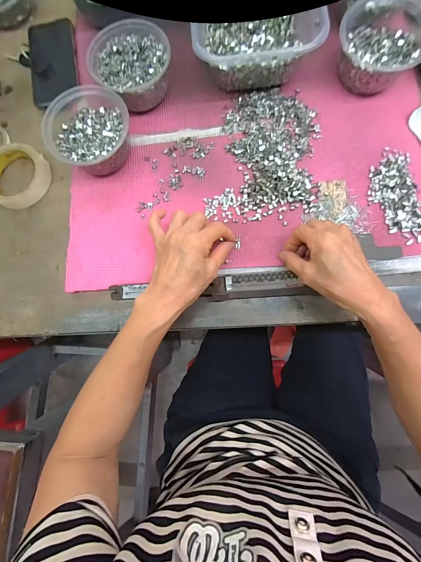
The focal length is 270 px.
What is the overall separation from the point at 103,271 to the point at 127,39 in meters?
0.341

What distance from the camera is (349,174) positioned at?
377mm

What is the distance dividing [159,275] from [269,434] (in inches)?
11.79

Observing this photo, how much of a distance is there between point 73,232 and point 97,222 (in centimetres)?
3.9

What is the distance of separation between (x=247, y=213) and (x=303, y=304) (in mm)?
148

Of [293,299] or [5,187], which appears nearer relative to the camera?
[293,299]

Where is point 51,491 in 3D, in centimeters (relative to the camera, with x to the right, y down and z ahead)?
(-15.3, 20.2, 25.7)

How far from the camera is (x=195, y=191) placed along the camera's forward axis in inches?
15.39

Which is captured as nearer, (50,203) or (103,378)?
(103,378)

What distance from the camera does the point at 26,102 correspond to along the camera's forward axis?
1.416 feet

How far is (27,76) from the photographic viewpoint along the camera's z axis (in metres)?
0.440

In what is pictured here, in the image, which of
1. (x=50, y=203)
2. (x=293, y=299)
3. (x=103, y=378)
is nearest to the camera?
(x=103, y=378)

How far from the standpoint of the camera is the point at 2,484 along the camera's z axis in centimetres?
37.9

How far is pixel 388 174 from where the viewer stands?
36.8 centimetres

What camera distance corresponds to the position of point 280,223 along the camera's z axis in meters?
0.372

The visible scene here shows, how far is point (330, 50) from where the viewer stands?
15.26 inches

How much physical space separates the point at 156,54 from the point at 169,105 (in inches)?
2.46

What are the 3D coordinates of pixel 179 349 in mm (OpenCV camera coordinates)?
(-122, 271, 1052)

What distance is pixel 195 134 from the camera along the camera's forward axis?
1.326ft

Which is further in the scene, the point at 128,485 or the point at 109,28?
the point at 128,485

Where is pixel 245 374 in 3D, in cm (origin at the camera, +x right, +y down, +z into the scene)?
(6.9, 18.5, 52.6)

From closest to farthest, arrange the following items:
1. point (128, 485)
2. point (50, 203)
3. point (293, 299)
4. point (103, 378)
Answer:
point (103, 378) → point (293, 299) → point (50, 203) → point (128, 485)

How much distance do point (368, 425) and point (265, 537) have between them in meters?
0.337
